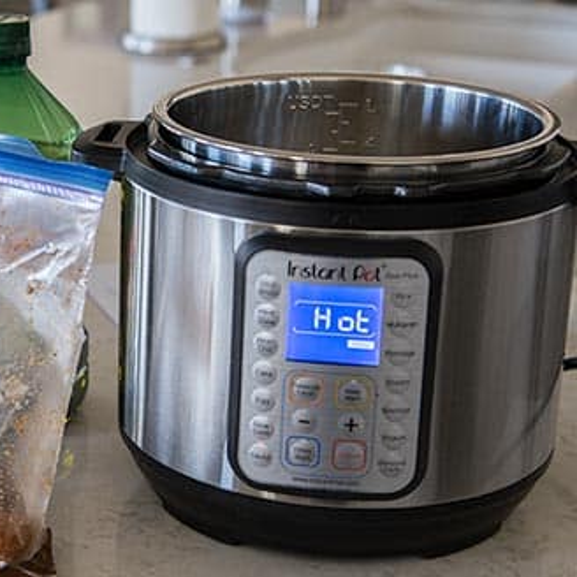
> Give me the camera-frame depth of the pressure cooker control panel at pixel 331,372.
1.263 m
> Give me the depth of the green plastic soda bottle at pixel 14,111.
1.464 m
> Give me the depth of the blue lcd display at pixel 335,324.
1.253 m
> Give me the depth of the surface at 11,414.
1.283 m
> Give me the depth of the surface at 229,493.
1.313 m
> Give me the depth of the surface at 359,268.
1.238 m
